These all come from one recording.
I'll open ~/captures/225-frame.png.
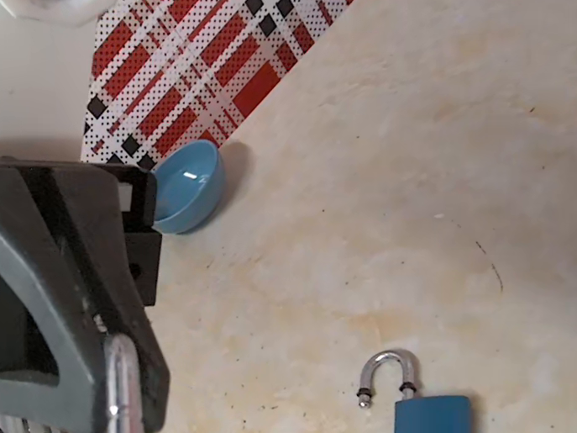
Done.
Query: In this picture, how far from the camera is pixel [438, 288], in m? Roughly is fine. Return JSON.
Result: {"answer_m": 0.47}
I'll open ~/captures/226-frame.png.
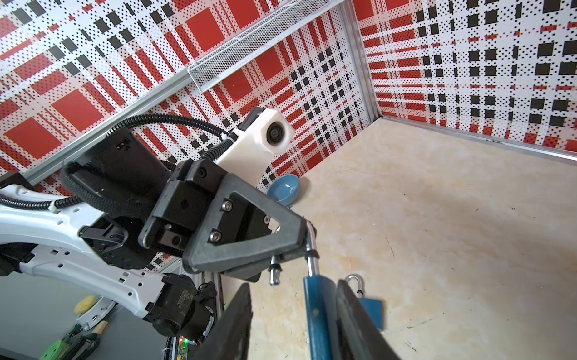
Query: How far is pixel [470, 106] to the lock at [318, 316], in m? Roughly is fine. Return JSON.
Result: {"answer_m": 0.67}
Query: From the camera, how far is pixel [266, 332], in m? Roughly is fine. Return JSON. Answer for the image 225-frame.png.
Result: {"answer_m": 0.52}
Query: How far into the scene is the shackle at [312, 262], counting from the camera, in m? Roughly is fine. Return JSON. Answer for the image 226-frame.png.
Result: {"answer_m": 0.11}
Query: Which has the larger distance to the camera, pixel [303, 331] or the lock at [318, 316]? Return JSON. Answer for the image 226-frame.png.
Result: {"answer": "pixel [303, 331]"}
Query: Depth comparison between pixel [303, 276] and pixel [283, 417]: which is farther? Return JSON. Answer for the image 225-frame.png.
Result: {"answer": "pixel [303, 276]"}
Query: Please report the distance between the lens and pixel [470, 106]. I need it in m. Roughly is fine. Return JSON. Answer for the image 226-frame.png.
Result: {"answer_m": 0.52}
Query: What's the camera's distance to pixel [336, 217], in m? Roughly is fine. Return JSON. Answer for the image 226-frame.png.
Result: {"answer_m": 0.53}
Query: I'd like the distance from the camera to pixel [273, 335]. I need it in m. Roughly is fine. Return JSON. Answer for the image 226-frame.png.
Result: {"answer_m": 0.40}
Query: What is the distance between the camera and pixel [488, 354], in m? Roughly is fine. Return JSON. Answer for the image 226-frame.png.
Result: {"answer_m": 0.26}
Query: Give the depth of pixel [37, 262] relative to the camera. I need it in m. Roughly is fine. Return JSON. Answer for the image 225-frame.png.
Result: {"answer_m": 0.12}
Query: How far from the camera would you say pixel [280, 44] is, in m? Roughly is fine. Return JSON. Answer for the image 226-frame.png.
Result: {"answer_m": 0.62}
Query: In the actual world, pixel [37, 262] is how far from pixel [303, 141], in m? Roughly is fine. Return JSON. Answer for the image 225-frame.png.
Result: {"answer_m": 0.55}
